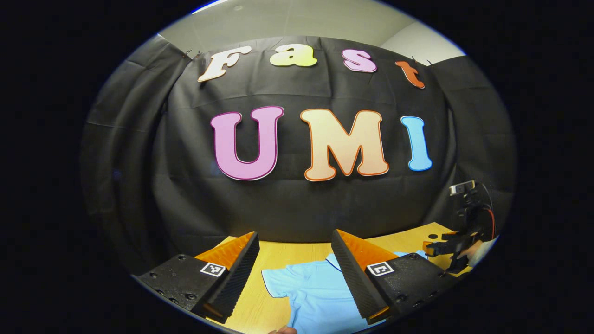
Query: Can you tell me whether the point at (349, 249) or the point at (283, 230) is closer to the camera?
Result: Closer: the point at (349, 249)
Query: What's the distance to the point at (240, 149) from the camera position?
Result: The depth is 54.2 centimeters.
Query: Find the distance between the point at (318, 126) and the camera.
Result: Somewhere near 52.9 centimeters.
